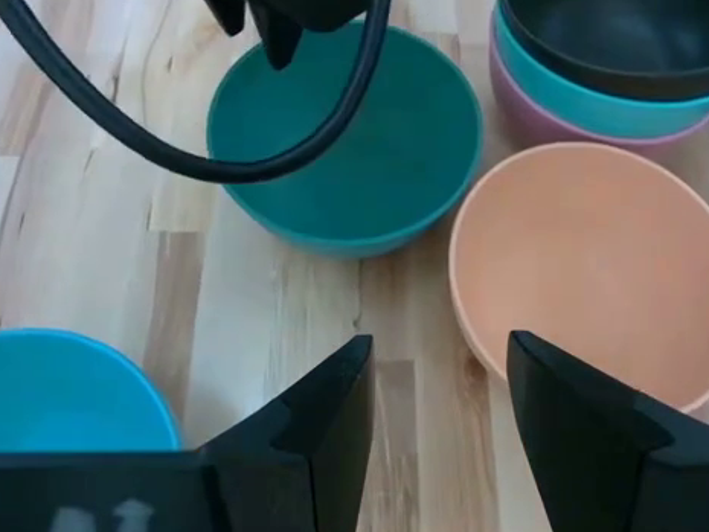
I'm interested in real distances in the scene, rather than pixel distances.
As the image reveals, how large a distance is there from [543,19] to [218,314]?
0.289 m

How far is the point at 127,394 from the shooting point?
0.238m

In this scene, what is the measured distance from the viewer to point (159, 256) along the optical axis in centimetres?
32.1

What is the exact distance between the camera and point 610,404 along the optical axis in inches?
2.65

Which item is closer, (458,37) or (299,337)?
(299,337)

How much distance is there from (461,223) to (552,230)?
0.086m

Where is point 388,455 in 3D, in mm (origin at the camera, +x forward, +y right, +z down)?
(273, 19, 105)

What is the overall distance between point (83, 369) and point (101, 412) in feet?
0.114

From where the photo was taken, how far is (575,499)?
0.072 m

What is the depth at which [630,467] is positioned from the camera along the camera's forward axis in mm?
58

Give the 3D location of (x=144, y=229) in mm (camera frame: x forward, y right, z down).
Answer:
(328, -134, -23)

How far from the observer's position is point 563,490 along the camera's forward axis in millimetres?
76

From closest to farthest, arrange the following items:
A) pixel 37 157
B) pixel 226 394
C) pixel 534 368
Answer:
pixel 534 368 < pixel 226 394 < pixel 37 157

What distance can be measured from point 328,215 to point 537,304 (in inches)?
5.70

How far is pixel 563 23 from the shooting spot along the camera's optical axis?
0.328m

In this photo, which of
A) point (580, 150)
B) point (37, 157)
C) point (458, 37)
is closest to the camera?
point (580, 150)

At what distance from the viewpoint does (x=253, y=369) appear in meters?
0.293

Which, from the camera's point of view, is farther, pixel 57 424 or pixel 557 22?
pixel 557 22

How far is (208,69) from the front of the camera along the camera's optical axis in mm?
377

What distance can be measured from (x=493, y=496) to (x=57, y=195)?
1.080 ft

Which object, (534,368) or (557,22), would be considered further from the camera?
(557,22)

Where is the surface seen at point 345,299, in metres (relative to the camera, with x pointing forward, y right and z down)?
(0.308, -0.005, 0.021)
